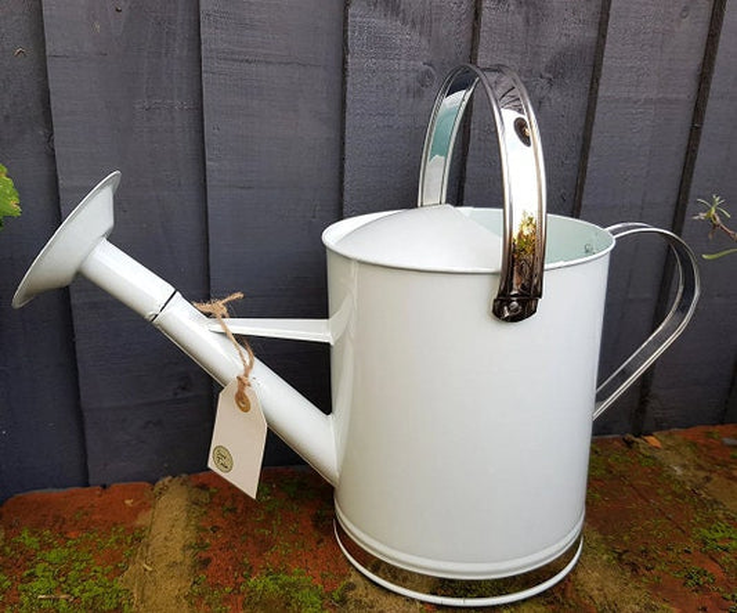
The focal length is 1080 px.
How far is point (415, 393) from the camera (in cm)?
60.2
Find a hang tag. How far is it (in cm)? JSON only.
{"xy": [238, 440], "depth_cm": 64.0}
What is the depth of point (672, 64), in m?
0.753
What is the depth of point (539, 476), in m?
0.625
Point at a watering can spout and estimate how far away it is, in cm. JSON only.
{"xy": [170, 318], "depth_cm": 62.0}
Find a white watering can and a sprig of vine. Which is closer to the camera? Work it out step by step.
White watering can: pixel (433, 364), depth: about 59.4 cm
Sprig of vine: pixel (716, 223), depth: about 68.5 cm
Compare the depths: 59.4 < 68.5
Answer: white watering can
